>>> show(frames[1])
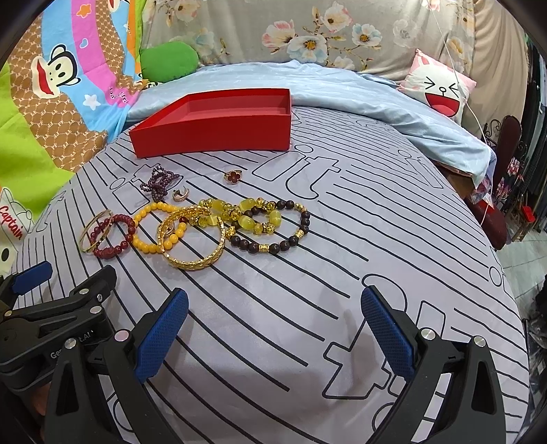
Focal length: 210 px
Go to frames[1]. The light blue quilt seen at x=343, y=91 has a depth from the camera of 51.9 cm.
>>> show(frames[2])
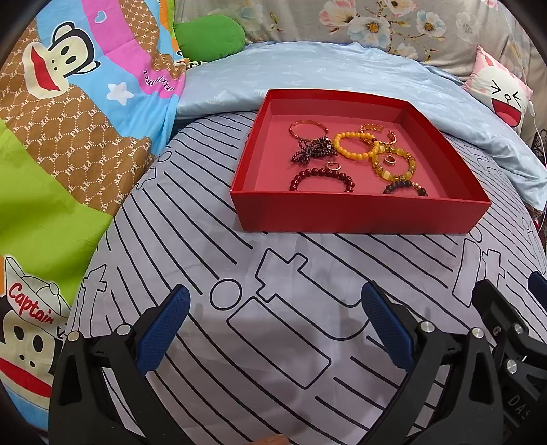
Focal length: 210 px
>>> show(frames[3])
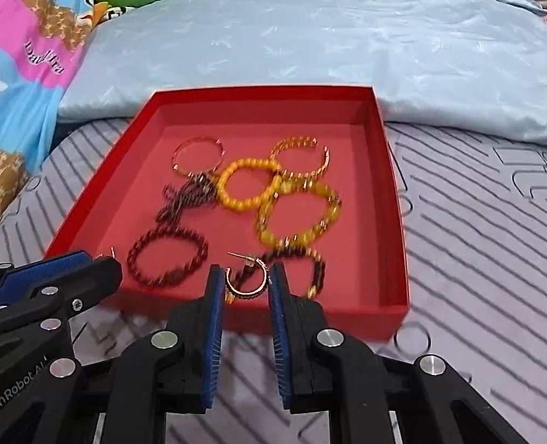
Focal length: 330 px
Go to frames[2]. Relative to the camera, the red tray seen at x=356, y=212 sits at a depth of 14.9 cm.
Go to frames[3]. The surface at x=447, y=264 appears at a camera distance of 22.8 cm.
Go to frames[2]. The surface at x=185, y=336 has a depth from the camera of 13.2 cm.
